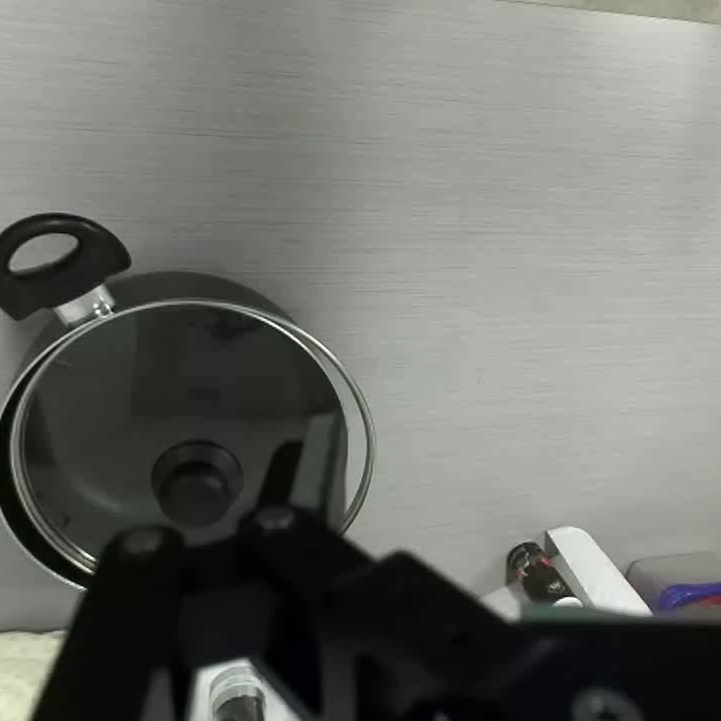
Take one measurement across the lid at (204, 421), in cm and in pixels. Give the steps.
Actual size: about 22.6 cm
Edge pixels: (13, 452), (339, 400)
Size in pixels = sqrt((339 - 13)^2 + (452 - 400)^2) = 330 px
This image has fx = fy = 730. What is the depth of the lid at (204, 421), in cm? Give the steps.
Distance = focal length * actual size / size in pixels = 730 * 22.6 / 330 = 50.0 cm
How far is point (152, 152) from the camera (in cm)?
53.2
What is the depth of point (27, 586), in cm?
64.8
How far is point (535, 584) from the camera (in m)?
0.74
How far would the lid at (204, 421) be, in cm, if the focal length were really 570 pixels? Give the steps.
Distance = focal length * actual size / size in pixels = 570 * 22.6 / 330 = 39.0 cm
